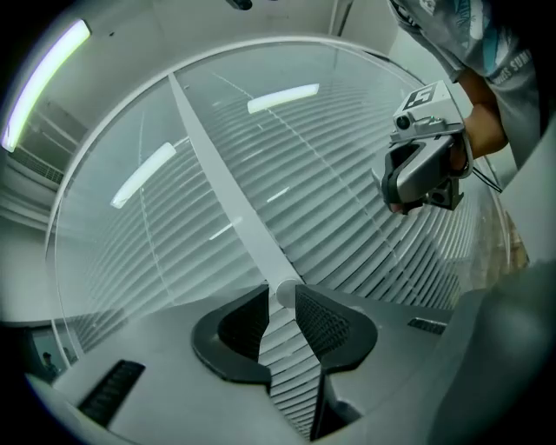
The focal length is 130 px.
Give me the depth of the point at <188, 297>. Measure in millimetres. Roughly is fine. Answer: 157mm
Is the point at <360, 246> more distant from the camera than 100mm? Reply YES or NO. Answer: YES
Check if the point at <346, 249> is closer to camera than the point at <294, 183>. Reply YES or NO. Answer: YES
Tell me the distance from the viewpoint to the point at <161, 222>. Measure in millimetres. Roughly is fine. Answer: 187mm
